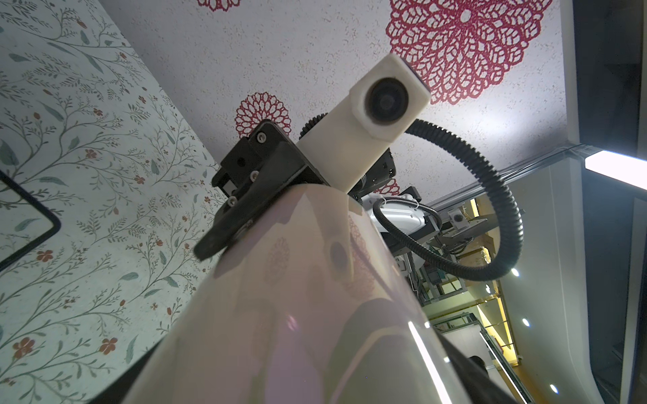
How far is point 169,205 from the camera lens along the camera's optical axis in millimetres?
451

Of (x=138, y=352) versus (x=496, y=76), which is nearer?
(x=138, y=352)

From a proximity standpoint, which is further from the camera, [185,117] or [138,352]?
[185,117]

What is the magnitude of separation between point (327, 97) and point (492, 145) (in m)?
0.538

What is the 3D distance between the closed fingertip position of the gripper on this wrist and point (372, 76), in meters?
0.122

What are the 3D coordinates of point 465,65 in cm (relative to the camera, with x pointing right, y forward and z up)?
(43.4, 60.8, 33.8)

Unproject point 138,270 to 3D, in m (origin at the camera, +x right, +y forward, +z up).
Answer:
(-0.252, 0.347, -0.101)

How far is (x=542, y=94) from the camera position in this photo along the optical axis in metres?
0.636

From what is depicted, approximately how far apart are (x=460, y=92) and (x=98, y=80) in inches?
33.76

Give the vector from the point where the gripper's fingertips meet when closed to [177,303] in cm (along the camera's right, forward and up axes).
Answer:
(-21.1, 28.6, -11.2)

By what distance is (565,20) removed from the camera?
1.827 feet

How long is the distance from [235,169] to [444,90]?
2.298 ft

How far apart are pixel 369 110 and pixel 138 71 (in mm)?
642

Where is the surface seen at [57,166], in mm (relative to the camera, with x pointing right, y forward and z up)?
(-338, 310, 43)

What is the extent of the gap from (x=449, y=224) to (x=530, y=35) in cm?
52.4

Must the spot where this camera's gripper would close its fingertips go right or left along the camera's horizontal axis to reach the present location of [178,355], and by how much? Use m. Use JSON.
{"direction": "left", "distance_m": 0.036}

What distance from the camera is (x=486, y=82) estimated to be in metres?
0.626

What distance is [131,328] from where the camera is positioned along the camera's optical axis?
307 mm

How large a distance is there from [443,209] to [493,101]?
331 millimetres

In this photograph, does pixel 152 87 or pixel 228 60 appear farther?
pixel 228 60

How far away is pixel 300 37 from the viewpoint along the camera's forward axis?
586 mm

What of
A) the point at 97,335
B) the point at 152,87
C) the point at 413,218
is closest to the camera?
the point at 97,335

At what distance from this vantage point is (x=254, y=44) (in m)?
0.599

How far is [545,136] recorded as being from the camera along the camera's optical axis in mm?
688

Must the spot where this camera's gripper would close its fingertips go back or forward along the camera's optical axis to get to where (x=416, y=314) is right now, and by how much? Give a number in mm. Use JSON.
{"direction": "back", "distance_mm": 23}

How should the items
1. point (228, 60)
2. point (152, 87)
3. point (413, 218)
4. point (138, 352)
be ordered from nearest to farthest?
point (138, 352), point (413, 218), point (152, 87), point (228, 60)

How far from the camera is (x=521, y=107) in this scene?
2.141ft
